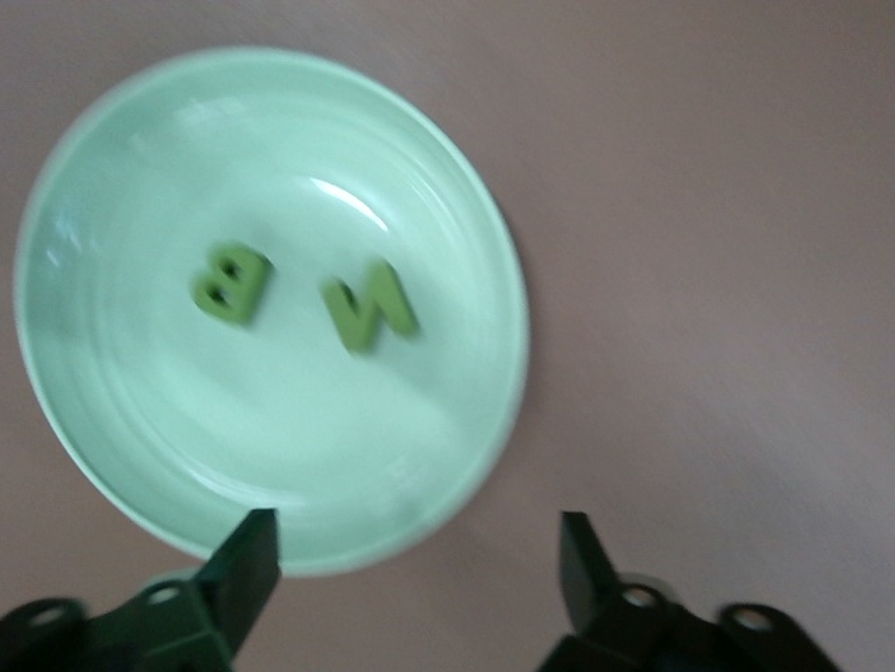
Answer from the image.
- pixel of the green plate: (98, 462)
